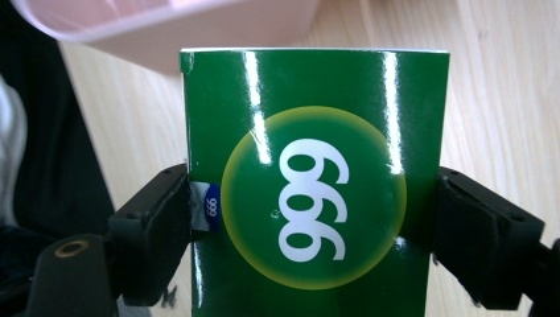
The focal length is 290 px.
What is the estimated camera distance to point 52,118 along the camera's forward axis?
331 mm

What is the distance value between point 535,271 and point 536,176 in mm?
278

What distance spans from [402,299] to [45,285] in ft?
0.299

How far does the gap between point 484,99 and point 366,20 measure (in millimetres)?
130

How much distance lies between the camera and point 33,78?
0.321 metres

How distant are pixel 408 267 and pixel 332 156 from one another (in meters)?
0.042

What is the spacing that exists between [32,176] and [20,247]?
81mm

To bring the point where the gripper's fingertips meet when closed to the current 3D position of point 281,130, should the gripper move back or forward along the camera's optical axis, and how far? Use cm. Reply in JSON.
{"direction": "back", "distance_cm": 3.0}

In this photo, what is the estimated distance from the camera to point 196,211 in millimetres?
88

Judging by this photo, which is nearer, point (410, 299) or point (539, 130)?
point (410, 299)

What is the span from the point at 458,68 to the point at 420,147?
22.7 centimetres

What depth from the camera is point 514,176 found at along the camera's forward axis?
269 millimetres

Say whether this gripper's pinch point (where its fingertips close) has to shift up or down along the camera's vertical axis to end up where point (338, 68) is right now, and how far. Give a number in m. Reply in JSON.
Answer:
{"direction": "up", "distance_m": 0.031}

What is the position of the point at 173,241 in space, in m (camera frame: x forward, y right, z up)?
(0.078, -0.029, -0.023)

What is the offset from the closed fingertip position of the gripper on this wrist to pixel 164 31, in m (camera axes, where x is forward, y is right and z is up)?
(0.050, -0.074, 0.079)

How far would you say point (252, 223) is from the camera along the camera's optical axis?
8.7 cm

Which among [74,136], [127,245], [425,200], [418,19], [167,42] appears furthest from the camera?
[74,136]

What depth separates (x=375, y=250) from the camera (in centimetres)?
8.7

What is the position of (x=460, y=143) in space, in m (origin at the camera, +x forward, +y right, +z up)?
(0.265, 0.168, 0.014)

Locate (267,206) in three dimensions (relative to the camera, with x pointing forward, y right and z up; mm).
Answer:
(86, -4, -14)

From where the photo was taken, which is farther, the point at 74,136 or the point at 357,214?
the point at 74,136

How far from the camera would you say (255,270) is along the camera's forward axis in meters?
0.089

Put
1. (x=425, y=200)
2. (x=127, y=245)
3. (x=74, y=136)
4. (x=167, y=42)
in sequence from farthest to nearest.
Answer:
(x=74, y=136) > (x=167, y=42) > (x=425, y=200) > (x=127, y=245)

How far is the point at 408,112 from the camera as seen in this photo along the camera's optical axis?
0.265 ft

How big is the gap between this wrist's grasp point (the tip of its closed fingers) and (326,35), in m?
0.187

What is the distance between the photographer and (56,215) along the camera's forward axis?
339 mm

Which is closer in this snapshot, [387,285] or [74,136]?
[387,285]
